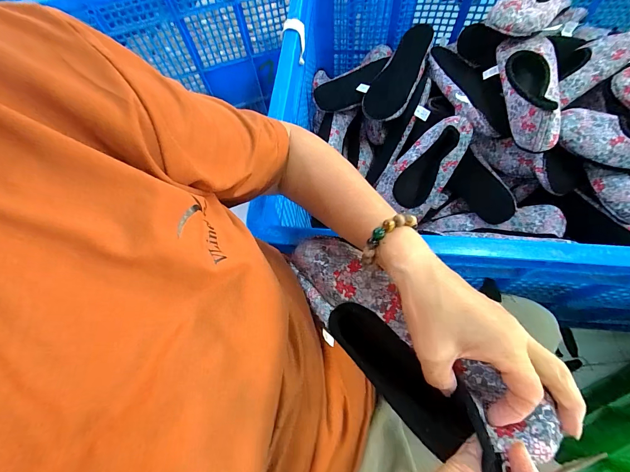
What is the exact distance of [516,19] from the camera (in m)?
0.525

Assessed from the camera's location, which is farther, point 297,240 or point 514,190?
point 514,190

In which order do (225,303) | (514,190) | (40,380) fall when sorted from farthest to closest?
(514,190) > (225,303) > (40,380)

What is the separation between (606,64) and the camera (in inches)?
21.08

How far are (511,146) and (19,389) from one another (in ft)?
2.317

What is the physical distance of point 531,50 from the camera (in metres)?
0.543

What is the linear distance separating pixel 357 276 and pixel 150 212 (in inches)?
7.50

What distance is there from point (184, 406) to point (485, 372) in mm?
212

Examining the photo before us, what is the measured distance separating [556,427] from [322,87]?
685 millimetres

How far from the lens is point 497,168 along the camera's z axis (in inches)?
23.64

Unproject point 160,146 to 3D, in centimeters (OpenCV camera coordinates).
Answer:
(-9.2, -5.4, 18.7)

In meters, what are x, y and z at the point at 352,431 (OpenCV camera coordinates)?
(0.039, 0.204, 0.333)

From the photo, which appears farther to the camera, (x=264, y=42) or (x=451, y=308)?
(x=264, y=42)

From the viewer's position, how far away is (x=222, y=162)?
0.800ft

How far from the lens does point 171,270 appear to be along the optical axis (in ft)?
0.613

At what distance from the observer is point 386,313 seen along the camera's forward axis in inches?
10.96

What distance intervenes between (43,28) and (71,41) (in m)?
0.013

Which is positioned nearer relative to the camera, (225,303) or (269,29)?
(225,303)

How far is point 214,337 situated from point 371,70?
27.38 inches

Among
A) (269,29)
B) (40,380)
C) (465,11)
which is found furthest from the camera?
(269,29)

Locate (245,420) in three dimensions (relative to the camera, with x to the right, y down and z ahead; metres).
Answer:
(-0.044, 0.118, 0.206)

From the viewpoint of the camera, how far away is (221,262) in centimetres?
20.6

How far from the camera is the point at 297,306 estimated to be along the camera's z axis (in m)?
0.293
